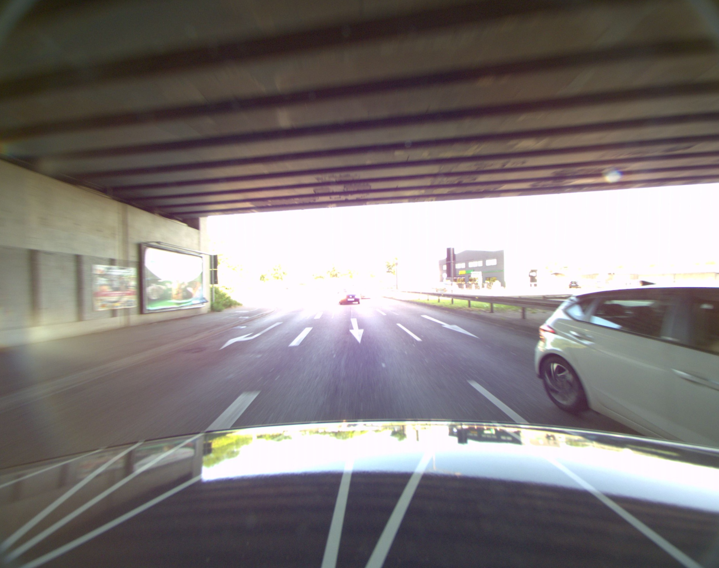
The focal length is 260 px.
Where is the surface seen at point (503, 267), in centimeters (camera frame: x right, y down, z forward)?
(2661, -294, 4797)

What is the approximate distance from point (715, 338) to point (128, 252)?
13.7 meters

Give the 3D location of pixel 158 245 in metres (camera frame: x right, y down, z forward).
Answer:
(-7.74, -1.46, 10.18)

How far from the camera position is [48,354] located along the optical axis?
6.30 m

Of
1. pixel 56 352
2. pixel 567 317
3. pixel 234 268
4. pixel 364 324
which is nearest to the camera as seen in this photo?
pixel 567 317

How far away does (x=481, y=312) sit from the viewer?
11.6m

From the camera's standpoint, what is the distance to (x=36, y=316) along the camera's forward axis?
270 inches

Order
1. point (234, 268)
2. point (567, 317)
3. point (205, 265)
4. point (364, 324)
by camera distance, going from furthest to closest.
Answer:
point (234, 268)
point (205, 265)
point (364, 324)
point (567, 317)

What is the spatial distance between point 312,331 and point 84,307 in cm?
694

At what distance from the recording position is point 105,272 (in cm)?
875

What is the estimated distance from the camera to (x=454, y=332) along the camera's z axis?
8.31 metres

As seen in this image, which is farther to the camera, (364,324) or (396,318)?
(396,318)

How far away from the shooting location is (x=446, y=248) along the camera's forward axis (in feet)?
52.2

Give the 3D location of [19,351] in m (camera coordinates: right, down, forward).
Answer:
(-8.40, 1.67, 6.50)

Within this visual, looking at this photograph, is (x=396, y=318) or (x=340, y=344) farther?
(x=396, y=318)

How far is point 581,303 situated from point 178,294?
1408 centimetres

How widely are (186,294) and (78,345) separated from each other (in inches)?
215

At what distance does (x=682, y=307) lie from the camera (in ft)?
6.81

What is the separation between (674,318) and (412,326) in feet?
25.8

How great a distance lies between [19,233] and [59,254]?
0.95 m

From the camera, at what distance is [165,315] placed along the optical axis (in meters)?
11.4

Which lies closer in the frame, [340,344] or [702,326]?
[702,326]

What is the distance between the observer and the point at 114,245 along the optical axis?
9152 millimetres
